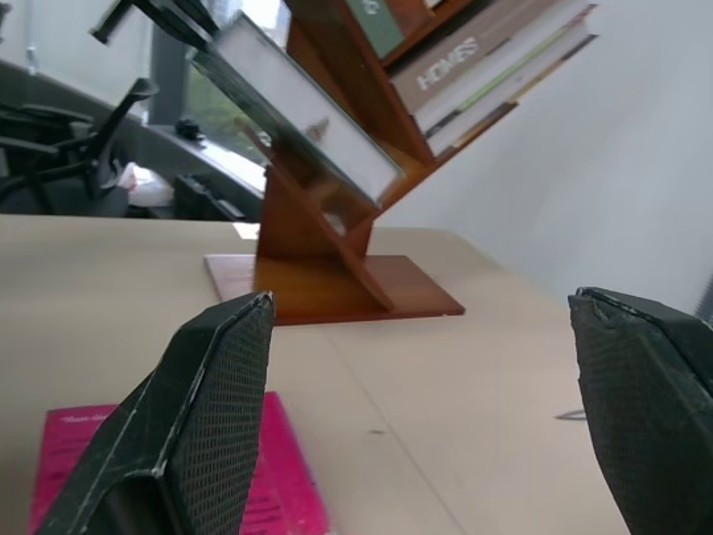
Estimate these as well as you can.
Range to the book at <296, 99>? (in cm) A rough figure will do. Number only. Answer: 43
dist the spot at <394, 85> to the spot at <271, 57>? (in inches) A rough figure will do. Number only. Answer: 4
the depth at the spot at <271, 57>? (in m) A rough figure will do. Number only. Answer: 0.41
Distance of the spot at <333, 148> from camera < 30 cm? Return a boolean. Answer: false
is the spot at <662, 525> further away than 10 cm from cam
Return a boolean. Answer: false
